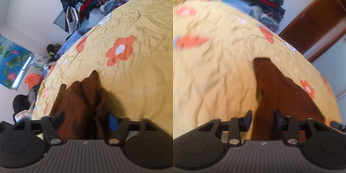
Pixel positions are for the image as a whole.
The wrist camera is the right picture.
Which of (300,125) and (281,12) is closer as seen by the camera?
(300,125)

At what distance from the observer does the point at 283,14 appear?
1.620 m

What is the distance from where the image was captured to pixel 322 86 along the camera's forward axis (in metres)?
0.553

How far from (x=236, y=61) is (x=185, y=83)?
0.421ft

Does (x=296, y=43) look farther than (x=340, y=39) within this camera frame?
Yes

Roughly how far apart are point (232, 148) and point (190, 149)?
29 mm

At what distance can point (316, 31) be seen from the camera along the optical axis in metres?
1.947

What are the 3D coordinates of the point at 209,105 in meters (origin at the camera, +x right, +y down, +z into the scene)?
(-0.078, 0.029, 0.142)

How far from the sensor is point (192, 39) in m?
0.179

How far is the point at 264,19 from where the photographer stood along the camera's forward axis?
1551mm

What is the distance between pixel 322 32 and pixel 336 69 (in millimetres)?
1681

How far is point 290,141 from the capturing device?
58 millimetres

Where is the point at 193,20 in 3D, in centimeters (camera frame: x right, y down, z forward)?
(-20.9, -20.7, 20.8)

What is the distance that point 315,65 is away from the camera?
4.432 feet

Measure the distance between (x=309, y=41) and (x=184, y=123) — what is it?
9.272 feet

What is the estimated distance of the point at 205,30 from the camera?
0.217m

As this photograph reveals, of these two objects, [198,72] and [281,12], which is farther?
[281,12]
